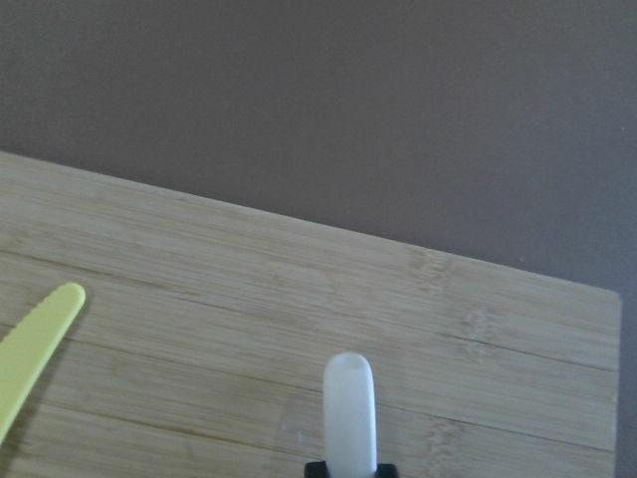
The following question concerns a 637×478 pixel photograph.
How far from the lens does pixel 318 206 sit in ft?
0.670

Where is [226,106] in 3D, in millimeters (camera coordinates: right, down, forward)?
(-42, -62, 212)

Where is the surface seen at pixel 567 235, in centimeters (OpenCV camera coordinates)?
(11.5, -0.3, 21.5)

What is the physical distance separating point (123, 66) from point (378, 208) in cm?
13.3

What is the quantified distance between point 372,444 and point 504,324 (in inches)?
3.11

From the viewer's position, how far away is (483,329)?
0.184 meters

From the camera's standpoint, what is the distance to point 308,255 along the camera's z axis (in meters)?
0.184

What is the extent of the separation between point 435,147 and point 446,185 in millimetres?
19

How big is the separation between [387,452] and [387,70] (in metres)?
0.172

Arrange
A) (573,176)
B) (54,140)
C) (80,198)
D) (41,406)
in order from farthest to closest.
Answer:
(573,176), (54,140), (80,198), (41,406)

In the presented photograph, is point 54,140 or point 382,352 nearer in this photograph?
point 382,352

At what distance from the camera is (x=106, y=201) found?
179mm

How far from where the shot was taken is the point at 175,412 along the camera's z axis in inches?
6.39

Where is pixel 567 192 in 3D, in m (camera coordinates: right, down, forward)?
(0.119, -0.023, 0.221)

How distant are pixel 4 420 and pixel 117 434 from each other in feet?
0.117

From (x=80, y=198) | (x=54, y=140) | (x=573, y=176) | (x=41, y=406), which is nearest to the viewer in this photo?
(x=41, y=406)

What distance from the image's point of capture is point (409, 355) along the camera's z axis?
178 millimetres

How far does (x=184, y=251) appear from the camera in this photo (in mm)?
178

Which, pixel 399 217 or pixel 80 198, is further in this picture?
pixel 399 217

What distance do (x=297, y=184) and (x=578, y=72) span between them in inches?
6.39

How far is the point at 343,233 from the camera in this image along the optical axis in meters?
0.188

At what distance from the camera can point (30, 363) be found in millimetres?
157

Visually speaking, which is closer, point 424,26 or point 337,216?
point 337,216
